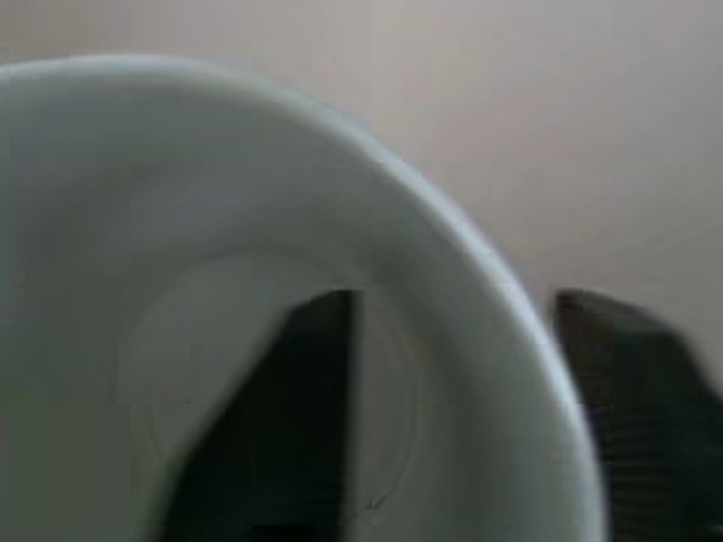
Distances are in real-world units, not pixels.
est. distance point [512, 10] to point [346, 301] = 0.095 m
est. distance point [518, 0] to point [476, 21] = 0.010 m
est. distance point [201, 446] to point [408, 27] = 0.108 m
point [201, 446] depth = 0.069 m
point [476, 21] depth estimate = 0.152 m
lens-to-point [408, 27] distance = 0.151 m
